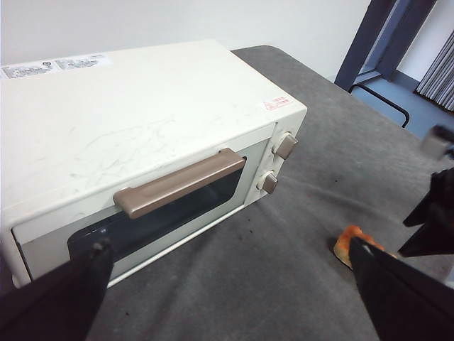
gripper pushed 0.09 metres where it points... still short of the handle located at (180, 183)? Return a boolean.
true

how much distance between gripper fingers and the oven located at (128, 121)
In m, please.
0.24

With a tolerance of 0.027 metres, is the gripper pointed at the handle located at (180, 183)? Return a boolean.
false

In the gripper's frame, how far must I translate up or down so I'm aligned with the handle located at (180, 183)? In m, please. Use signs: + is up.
-0.04

